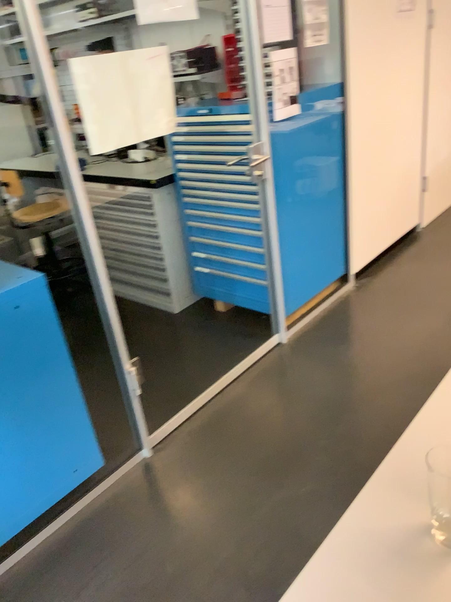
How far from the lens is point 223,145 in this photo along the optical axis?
106 inches

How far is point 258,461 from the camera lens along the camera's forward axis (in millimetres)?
2027

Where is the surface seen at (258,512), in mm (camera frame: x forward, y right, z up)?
(1800, 123, -786)

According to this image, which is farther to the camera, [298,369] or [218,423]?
[298,369]

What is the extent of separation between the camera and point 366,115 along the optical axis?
300 cm

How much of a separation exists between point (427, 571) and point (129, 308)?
2916mm

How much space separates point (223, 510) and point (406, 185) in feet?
9.10

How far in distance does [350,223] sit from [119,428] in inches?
72.4

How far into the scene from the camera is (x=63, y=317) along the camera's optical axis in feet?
11.3

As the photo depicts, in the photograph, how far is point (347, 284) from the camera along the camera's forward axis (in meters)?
3.31

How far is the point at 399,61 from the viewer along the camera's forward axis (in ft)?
10.4

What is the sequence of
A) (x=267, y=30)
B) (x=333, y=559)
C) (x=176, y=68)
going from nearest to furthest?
(x=333, y=559) < (x=267, y=30) < (x=176, y=68)

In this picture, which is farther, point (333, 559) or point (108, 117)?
point (108, 117)

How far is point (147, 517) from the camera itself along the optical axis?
1.85 m

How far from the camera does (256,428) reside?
7.25ft

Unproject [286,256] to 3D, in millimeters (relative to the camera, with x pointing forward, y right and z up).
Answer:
(2732, 340, 208)

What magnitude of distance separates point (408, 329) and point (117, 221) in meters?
1.98

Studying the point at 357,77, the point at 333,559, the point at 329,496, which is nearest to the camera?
the point at 333,559

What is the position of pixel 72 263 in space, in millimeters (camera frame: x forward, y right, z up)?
(3918, -1191, 244)

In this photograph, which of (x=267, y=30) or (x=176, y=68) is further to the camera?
(x=176, y=68)

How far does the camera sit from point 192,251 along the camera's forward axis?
3.23 meters

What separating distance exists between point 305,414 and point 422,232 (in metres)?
2.32

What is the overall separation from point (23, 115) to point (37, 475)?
3466mm
